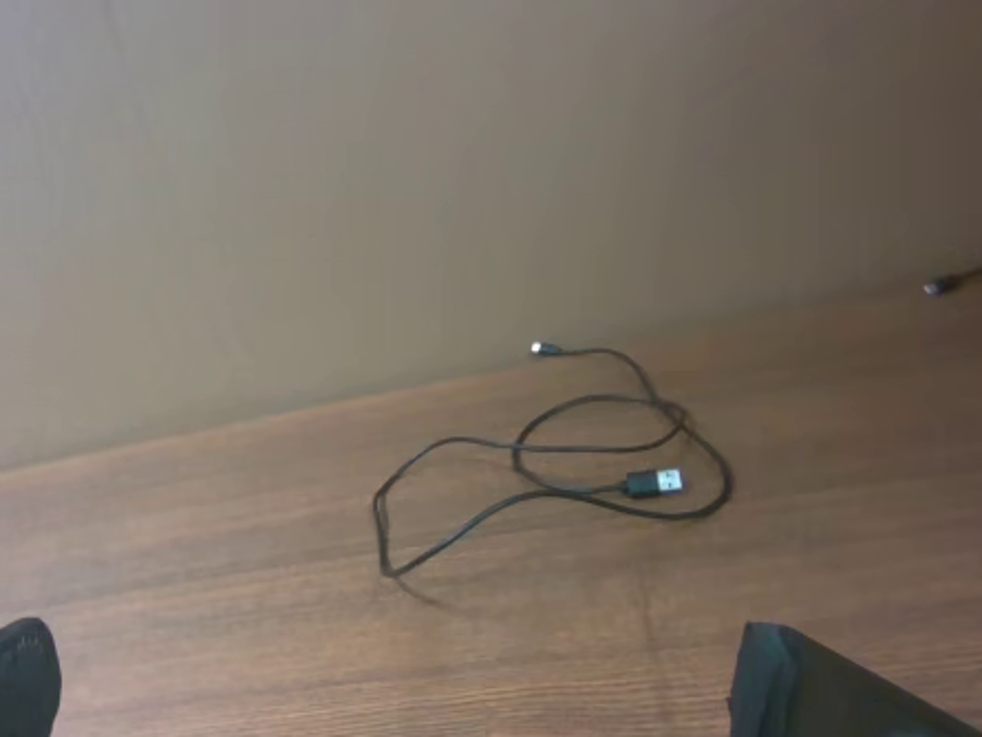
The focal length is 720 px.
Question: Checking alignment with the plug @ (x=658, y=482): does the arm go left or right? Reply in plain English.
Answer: With the gripper as reference, the plug @ (x=658, y=482) sits to the right.

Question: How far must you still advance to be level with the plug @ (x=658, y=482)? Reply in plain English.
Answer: The gripper's remaining advance to be level with the plug @ (x=658, y=482) is 28.9 centimetres.

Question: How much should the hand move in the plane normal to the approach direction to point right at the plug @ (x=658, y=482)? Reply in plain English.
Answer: Aligning the claw with the plug @ (x=658, y=482) in the gripper's own frame takes 14.5 centimetres right and 14.9 centimetres down.

